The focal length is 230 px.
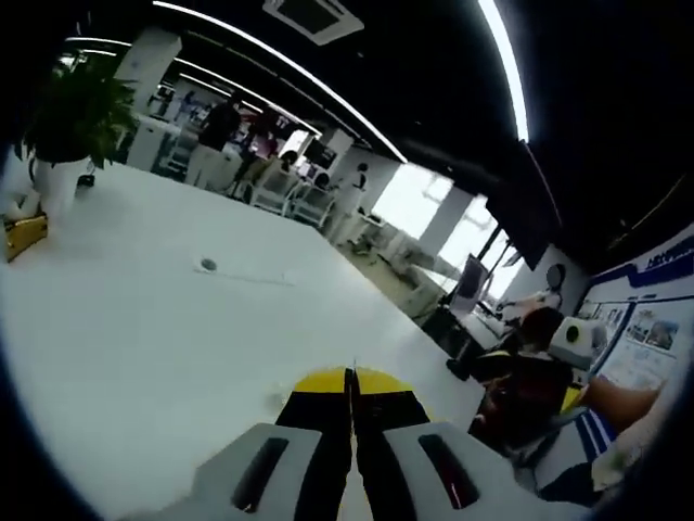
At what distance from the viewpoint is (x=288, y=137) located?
3.13m

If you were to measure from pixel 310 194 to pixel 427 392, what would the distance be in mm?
3110

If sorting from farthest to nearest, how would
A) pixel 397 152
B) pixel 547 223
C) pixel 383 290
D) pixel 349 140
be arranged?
pixel 349 140 > pixel 397 152 > pixel 383 290 > pixel 547 223

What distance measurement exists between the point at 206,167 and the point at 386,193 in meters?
4.64

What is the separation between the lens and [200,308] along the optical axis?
1.086 feet

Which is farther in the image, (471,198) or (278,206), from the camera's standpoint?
(471,198)

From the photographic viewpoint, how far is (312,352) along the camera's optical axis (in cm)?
41.6

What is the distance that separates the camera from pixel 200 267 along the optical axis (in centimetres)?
42.1

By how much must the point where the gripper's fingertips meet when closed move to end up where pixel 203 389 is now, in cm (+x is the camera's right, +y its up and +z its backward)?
(-18.8, -11.4, -9.1)

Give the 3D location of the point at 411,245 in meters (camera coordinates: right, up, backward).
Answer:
(1.375, 0.341, -5.157)

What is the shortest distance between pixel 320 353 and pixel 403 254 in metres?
4.93

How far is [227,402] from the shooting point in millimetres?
222

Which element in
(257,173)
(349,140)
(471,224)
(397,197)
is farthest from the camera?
(349,140)

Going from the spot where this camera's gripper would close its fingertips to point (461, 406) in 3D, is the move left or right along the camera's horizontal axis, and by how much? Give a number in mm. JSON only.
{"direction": "right", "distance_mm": 295}

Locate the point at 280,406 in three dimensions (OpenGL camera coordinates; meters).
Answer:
(-0.100, -0.205, -0.266)

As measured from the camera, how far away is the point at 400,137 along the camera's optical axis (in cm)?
458.4

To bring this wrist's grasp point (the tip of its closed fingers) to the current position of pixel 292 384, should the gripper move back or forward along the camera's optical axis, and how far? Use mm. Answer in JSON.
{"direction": "forward", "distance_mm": 192}

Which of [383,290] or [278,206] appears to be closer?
[278,206]

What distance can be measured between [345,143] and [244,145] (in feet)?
13.54

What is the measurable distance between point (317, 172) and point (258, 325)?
374.2 cm

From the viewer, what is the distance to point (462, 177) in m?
4.74

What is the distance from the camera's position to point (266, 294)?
1.627ft

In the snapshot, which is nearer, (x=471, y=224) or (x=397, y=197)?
(x=471, y=224)

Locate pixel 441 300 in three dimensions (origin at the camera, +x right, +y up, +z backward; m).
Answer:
(0.439, -0.191, -1.048)

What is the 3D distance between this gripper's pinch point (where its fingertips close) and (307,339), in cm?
34.7

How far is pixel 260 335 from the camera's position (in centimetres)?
37.3

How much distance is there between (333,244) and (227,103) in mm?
2937
